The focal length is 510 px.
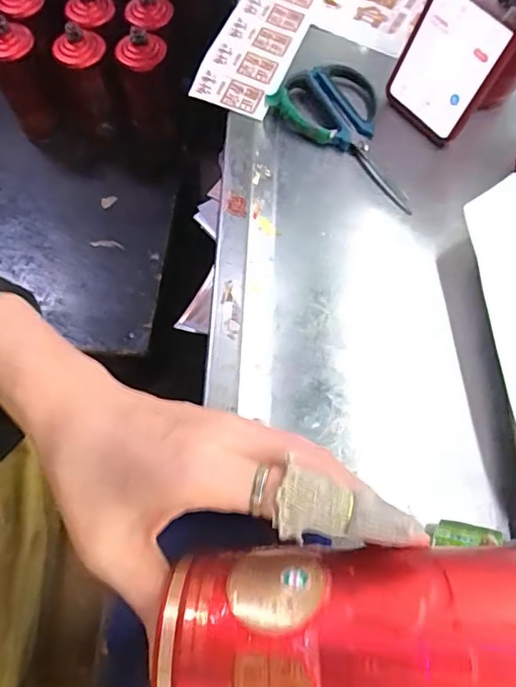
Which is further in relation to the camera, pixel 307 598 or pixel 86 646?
pixel 86 646

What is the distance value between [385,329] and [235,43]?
310 millimetres

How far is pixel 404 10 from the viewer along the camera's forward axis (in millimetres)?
553

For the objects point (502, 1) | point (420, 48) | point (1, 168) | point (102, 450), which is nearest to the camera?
point (102, 450)

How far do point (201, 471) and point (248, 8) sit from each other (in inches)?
19.73

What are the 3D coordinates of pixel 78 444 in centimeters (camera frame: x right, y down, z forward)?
(-7.9, 4.5, 22.1)

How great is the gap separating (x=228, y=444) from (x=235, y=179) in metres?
0.283

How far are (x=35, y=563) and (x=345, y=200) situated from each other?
362mm

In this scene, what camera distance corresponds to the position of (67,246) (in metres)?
0.872

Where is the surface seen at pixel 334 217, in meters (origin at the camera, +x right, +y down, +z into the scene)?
(0.062, -0.101, 0.422)

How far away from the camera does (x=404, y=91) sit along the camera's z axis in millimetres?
472

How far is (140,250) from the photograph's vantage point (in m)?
0.863

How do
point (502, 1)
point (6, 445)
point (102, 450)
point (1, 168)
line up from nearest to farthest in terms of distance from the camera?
point (102, 450), point (6, 445), point (502, 1), point (1, 168)

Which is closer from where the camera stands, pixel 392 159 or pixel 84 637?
pixel 84 637

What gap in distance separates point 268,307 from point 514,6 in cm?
28.1

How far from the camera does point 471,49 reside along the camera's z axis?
417 millimetres

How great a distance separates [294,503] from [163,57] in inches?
32.64

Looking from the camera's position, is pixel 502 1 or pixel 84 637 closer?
pixel 84 637

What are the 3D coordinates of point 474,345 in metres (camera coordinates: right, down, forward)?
(0.159, 0.002, 0.377)

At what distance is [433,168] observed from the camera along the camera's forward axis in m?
0.464

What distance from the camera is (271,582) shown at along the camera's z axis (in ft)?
0.644

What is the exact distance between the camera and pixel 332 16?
1.749ft

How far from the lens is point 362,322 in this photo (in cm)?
38.7
